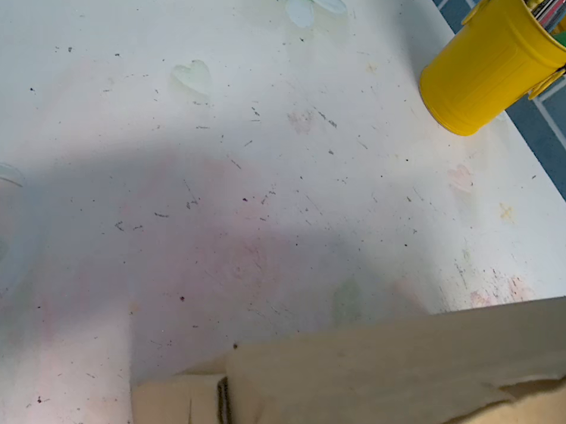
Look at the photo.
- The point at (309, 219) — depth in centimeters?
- 34.9 centimeters.
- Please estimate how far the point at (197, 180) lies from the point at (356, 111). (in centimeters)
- 19.9 centimeters.
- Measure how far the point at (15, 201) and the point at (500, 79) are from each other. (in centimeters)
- 44.6 centimeters.
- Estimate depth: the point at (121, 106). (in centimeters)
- 31.4 centimeters.
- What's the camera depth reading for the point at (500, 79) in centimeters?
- 44.4 centimeters.
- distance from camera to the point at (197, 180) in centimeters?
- 31.6 centimeters.
